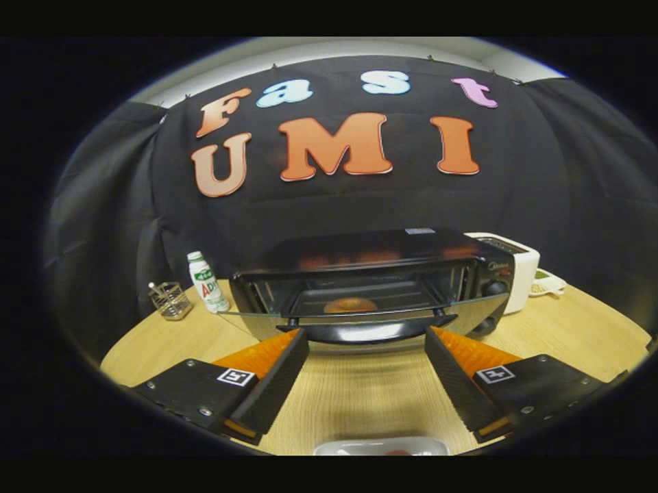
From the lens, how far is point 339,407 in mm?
213

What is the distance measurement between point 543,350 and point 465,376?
1.021 ft

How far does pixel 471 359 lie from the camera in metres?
0.08

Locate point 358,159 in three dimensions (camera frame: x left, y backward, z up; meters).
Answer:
(-0.091, -0.705, 0.339)

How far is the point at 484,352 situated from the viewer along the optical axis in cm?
8.6

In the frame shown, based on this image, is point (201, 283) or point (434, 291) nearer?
point (434, 291)

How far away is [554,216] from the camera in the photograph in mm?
563

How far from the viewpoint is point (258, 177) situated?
0.79 metres

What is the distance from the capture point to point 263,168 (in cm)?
77.3

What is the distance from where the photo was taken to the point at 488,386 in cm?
5.3

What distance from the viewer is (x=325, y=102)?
2.156ft

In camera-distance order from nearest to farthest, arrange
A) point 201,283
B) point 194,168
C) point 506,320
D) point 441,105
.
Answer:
1. point 506,320
2. point 201,283
3. point 441,105
4. point 194,168

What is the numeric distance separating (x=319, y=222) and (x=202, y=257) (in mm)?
436

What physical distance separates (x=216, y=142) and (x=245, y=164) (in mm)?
223

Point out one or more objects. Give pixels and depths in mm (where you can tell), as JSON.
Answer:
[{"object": "bottle", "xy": [206, 281], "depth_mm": 486}, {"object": "toaster oven", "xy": [371, 287], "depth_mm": 412}, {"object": "white toaster", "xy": [520, 263], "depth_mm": 268}, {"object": "tabletop", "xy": [362, 390], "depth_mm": 238}, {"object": "round brown food", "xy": [349, 305]}]

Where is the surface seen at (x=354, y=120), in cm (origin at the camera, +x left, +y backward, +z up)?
(-6.5, -66.2, 50.4)

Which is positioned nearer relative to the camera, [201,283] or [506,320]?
[506,320]

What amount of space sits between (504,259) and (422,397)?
224 mm
